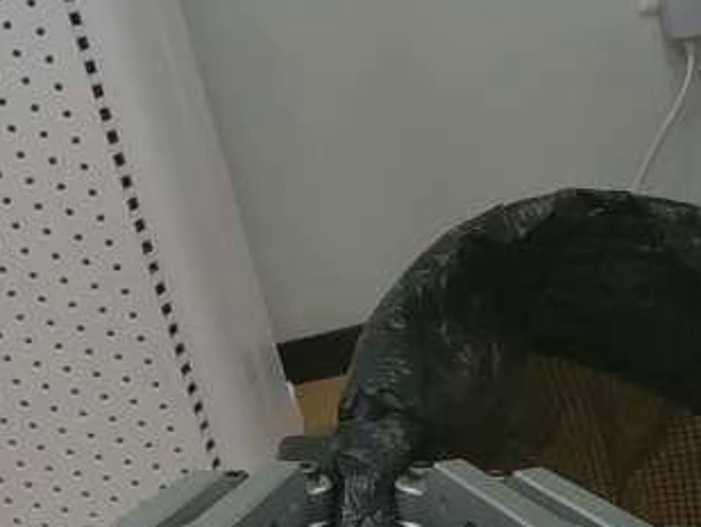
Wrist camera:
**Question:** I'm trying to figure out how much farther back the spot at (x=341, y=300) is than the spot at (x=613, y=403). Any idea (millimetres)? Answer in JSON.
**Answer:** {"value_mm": 829}

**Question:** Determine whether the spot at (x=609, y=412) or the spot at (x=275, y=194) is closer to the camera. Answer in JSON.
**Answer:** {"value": "spot at (x=609, y=412)"}

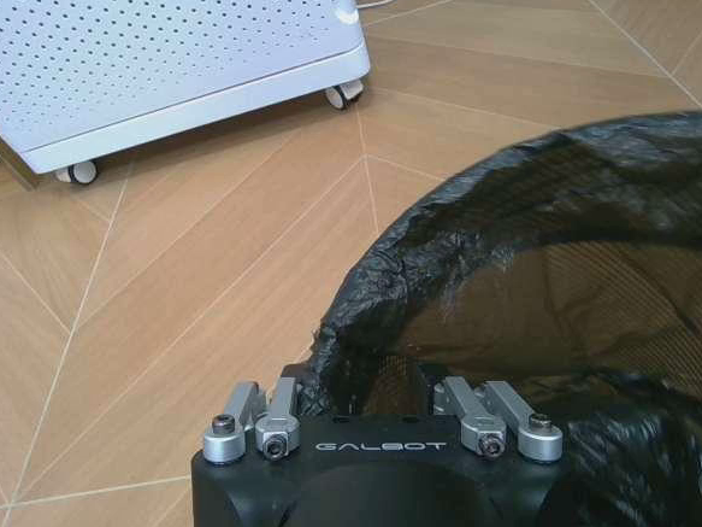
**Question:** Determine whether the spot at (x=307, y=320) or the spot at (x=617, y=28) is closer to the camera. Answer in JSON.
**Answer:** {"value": "spot at (x=307, y=320)"}

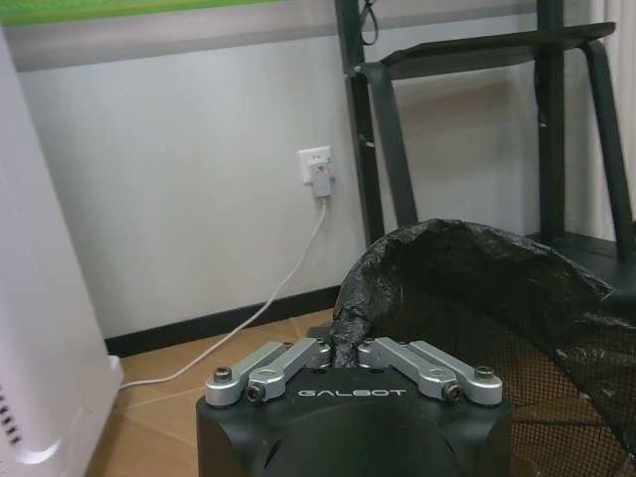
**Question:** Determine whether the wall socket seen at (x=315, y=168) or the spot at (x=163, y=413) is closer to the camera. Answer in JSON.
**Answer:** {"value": "spot at (x=163, y=413)"}

